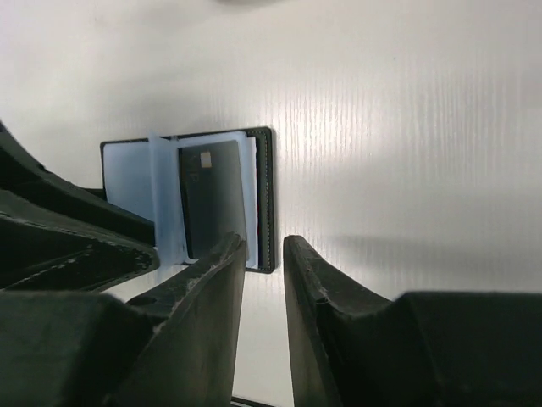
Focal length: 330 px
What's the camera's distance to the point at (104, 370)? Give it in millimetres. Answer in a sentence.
In this image, the depth of the point at (104, 370) is roughly 31 mm.
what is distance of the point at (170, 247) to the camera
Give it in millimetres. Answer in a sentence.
In this image, the depth of the point at (170, 247) is roughly 265 mm.
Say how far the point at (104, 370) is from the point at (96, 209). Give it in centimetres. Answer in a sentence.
The actual distance between the point at (104, 370) and the point at (96, 209) is close to 19.4 cm.
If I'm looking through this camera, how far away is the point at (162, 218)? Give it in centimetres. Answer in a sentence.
From where the picture was taken, the point at (162, 218) is about 26.4 cm away.
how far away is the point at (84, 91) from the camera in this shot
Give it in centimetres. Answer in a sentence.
The point at (84, 91) is at a depth of 29.3 cm.
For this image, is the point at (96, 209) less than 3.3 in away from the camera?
no
